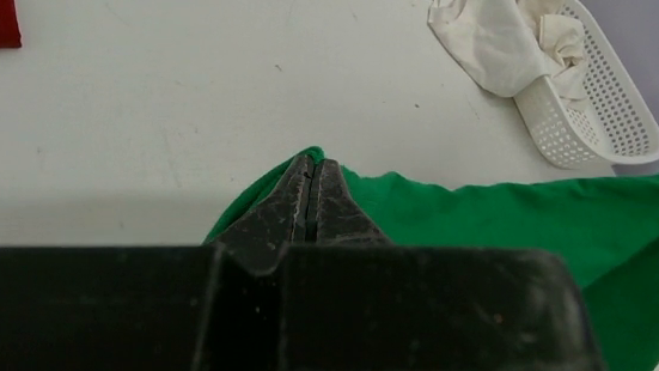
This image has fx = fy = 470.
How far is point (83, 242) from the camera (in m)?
0.394
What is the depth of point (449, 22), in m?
0.770
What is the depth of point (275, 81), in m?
0.571
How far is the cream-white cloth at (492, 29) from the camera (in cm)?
82.2
